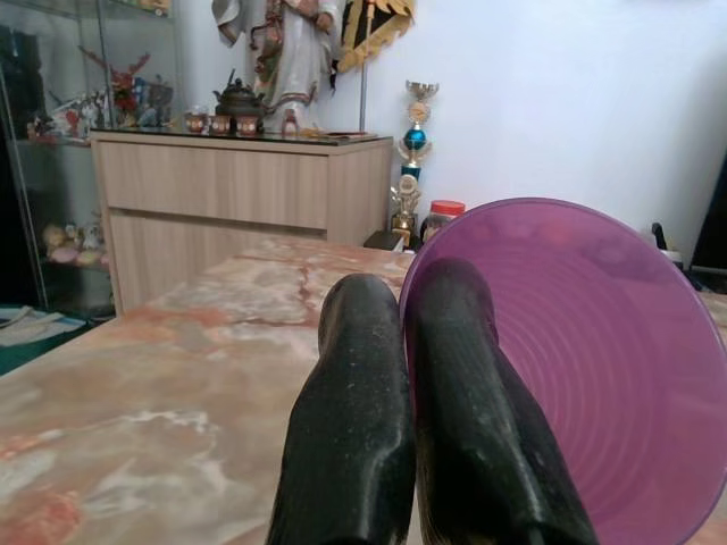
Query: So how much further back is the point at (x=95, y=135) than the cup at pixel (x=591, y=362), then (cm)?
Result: Approximately 93.9 cm
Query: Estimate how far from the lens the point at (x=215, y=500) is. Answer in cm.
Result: Approximately 28.6 cm
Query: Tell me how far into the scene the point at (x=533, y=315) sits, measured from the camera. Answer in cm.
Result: Approximately 12.9 cm
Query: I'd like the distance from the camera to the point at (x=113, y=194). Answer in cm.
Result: Approximately 109.5 cm
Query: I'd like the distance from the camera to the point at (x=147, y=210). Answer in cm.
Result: Approximately 108.8 cm
